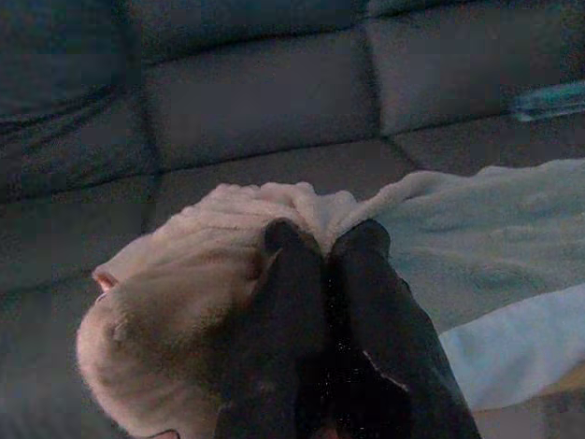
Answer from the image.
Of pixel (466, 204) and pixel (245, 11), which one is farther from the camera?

pixel (245, 11)

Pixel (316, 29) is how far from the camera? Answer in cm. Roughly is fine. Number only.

87

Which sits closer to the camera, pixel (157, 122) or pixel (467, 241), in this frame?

pixel (467, 241)

